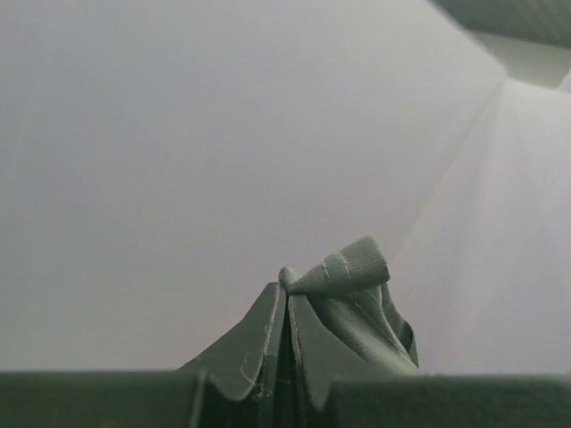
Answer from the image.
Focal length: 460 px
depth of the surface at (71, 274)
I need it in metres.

The surface at (71, 274) sits about 0.732m away.

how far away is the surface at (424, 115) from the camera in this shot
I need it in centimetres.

Estimated at 96.4cm.

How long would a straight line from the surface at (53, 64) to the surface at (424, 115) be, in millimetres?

691mm or so.

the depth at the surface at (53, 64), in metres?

0.604m, roughly.

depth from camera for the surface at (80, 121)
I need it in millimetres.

Looks like 650mm.

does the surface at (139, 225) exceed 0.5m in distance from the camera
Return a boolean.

true

